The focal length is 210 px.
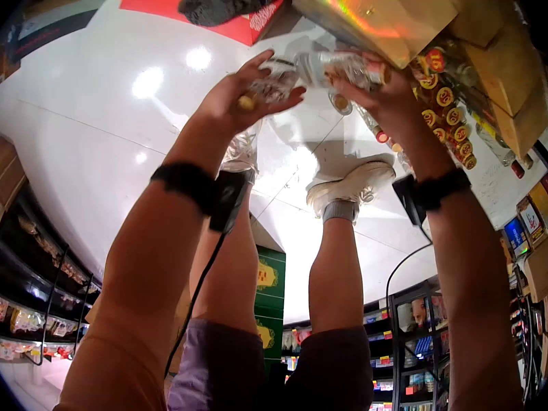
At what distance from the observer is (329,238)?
0.528m

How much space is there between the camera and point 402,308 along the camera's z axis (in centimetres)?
149.1

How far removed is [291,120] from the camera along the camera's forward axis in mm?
493

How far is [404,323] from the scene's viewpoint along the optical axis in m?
1.396

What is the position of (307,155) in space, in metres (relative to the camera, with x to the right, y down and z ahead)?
(0.094, -0.141, 0.576)

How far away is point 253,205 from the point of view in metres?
0.758

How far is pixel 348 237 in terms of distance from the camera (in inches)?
20.28

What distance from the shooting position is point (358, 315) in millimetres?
377

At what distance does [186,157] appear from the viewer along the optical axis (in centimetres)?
21.8

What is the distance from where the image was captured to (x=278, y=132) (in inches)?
20.53

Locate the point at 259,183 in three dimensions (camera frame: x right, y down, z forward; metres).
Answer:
(-0.048, -0.070, 0.672)
